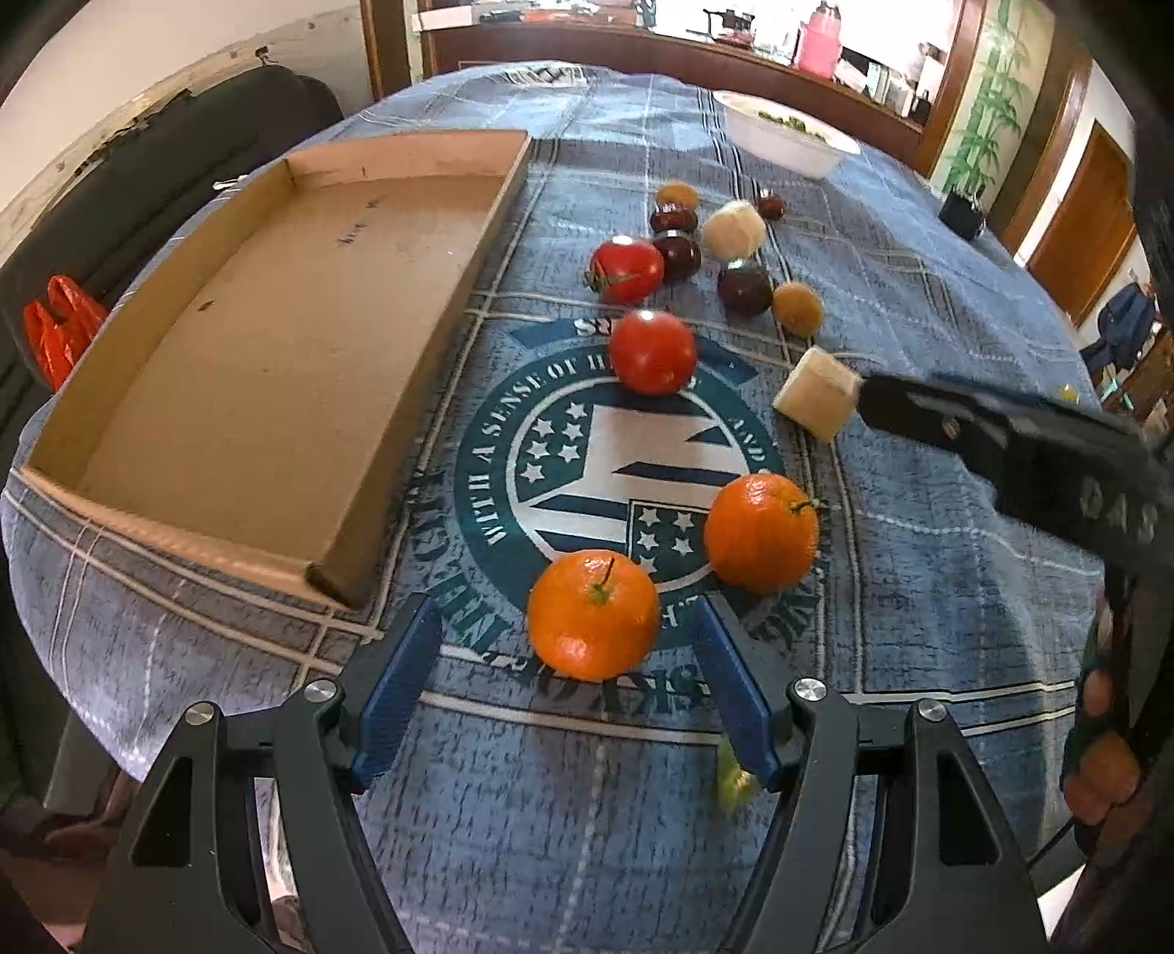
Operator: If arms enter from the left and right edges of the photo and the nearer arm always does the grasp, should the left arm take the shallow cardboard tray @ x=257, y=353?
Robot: yes
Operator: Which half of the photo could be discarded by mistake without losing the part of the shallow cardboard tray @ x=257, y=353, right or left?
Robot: right
